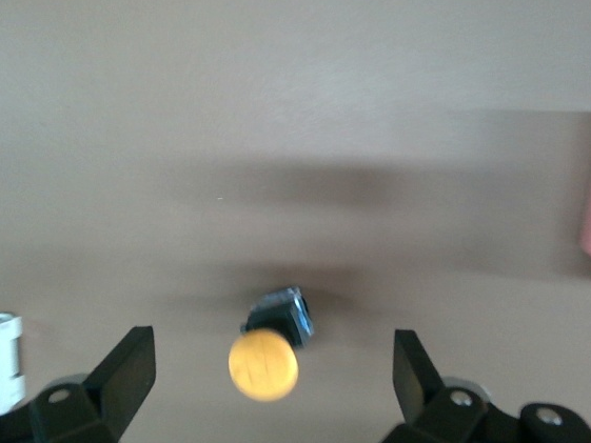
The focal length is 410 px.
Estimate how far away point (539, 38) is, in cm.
26.0
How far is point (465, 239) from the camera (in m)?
0.283
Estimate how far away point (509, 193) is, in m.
0.275
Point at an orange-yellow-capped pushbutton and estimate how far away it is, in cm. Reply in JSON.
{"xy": [263, 363], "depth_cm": 22.3}
